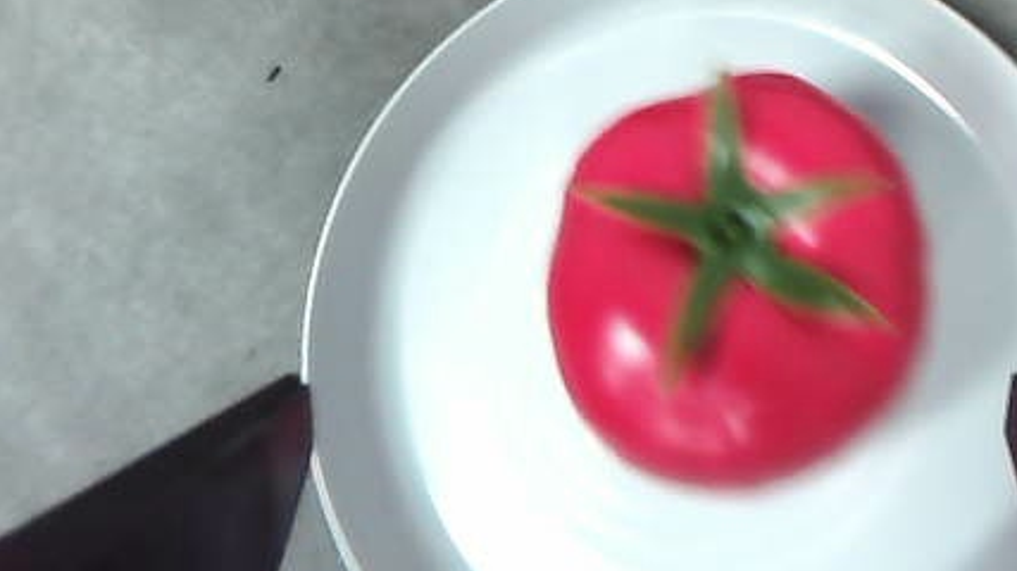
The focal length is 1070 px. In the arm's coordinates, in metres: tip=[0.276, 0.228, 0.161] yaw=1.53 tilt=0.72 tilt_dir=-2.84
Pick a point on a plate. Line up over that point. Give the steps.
Plate: pixel (453, 298)
Where the gripper would land: (784, 436)
Error right in the image ≈ -0.089 m
Error up in the image ≈ 0.034 m
Image right, in the arm's axes = (cos(yaw), sin(yaw)) = (cos(1.53), sin(1.53)) = (0.041, 0.999)
Image up, in the arm's axes = (-sin(yaw), cos(yaw)) = (-0.999, 0.041)
Move = error right × image right + error up × image up = -0.089 × (0.041, 0.999) + 0.034 × (-0.999, 0.041) = (-0.038, -0.088) m
New position = tip + move = (0.276, 0.228) + (-0.038, -0.088) = (0.238, 0.140) m
Length of the move = √((-0.038)² + (-0.088)²) = 0.096 m
Lined up before moving (within 0.02 m)? 0.096 ≥ 0.02, so no
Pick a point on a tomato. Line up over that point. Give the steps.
Tomato: pixel (737, 277)
Where the gripper would land: (784, 436)
Error right in the image ≈ -0.006 m
Error up in the image ≈ 0.027 m
Image right, in the arm's axes = (cos(yaw), sin(yaw)) = (cos(1.53), sin(1.53)) = (0.041, 0.999)
Image up, in the arm's axes = (-sin(yaw), cos(yaw)) = (-0.999, 0.041)
Move = error right × image right + error up × image up = -0.006 × (0.041, 0.999) + 0.027 × (-0.999, 0.041) = (-0.027, -0.005) m
New position = tip + move = (0.276, 0.228) + (-0.027, -0.005) = (0.249, 0.223) m
Length of the move = √((-0.027)² + (-0.005)²) = 0.027 m
Lined up before moving (within 0.02 m)? 0.027 ≥ 0.02, so no
